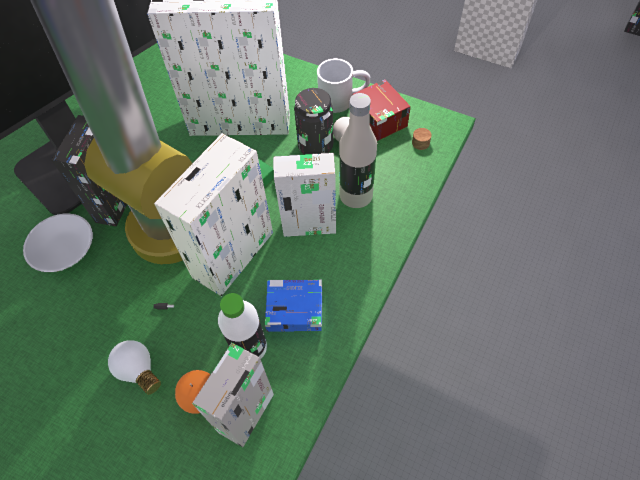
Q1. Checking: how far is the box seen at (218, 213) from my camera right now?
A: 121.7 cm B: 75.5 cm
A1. B

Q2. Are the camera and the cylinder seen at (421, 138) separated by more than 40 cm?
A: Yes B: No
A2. A

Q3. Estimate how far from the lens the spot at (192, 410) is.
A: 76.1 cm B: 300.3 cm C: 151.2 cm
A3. A

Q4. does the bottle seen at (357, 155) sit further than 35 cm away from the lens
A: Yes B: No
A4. A

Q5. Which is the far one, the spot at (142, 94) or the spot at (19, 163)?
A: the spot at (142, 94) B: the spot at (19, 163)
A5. B

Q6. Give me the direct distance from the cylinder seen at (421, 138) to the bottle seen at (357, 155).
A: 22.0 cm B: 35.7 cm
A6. A

